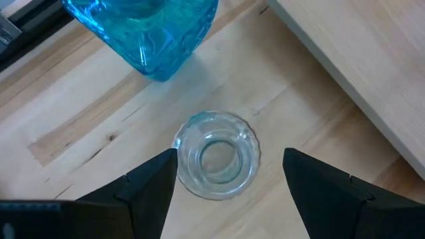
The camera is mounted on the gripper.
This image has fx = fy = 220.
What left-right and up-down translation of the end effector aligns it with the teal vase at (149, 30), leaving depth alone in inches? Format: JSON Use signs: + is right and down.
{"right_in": -1.9, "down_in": -2.5}
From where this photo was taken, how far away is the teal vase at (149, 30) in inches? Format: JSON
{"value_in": 4.9}
